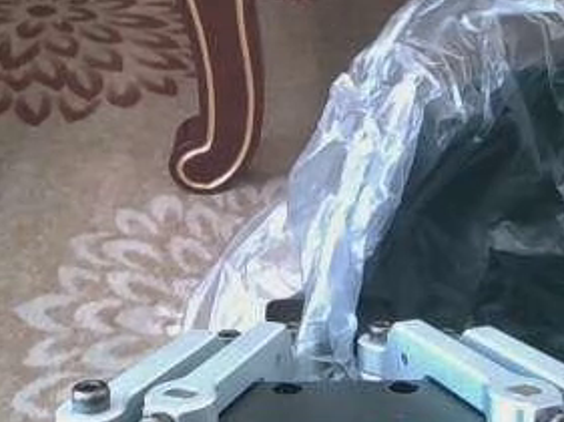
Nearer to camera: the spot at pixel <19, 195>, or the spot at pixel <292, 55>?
the spot at pixel <19, 195>

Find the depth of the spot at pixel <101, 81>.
103.6 cm

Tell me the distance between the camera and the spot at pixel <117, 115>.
98.0 cm

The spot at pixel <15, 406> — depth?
65.5 cm

